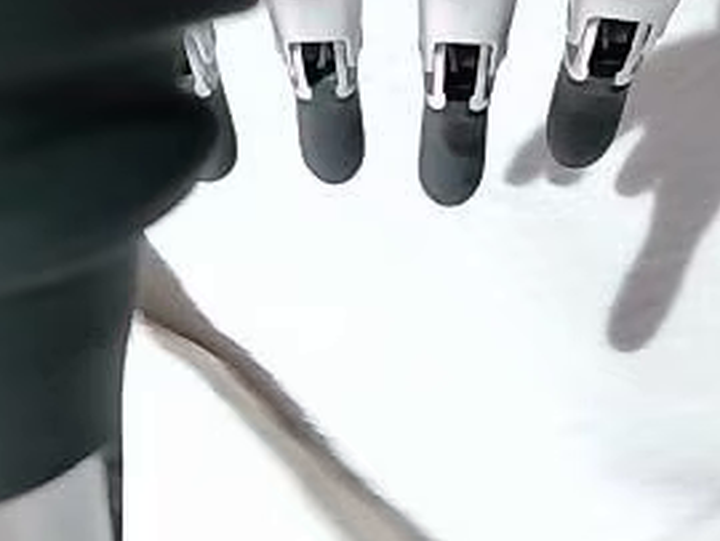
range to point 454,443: 0.328 m
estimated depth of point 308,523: 0.341 m
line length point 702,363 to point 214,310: 0.196 m
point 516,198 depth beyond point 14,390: 0.277 m
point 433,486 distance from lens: 0.326 m
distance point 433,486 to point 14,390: 0.280 m
